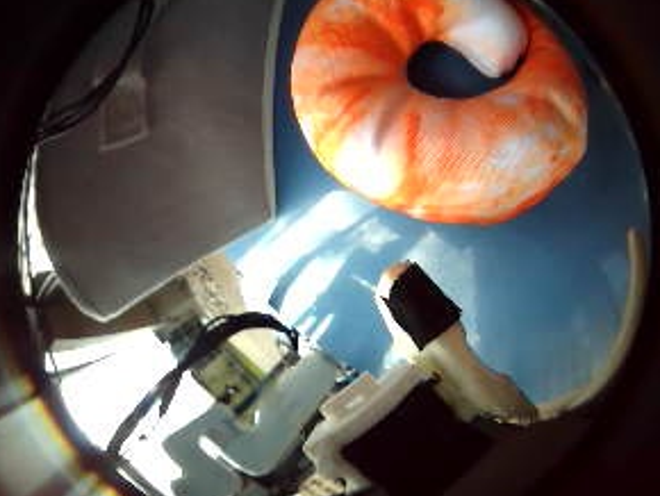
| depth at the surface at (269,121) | 100 mm |
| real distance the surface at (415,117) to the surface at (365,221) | 71 mm |
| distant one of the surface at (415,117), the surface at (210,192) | the surface at (210,192) |
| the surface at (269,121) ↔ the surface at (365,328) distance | 196 mm |
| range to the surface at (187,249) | 88 mm |
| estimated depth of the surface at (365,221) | 105 mm |
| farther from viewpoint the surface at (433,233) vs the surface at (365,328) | the surface at (365,328) |
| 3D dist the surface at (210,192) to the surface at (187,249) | 38 mm |
